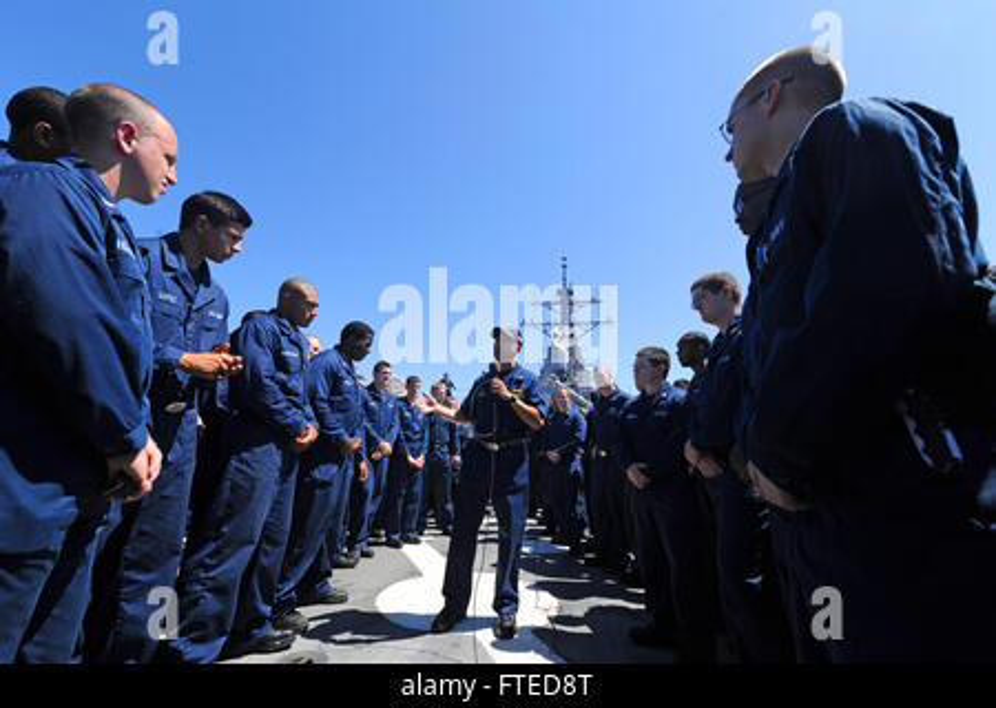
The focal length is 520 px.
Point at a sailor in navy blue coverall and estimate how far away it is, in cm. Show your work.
Pixel: (173, 423)
Opposite edges: (120, 662), (213, 193)
Span in pixels = √((213 - 120)² + (662 - 193)²) = 478 px
Real span ≈ 160.0 cm
Distance from the camera = focal length × real span / span in pixels = 520 × 160.0 / 478 = 174.1 cm
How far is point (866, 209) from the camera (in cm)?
77.8
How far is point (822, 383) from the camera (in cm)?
79.3
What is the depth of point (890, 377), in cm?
77.4
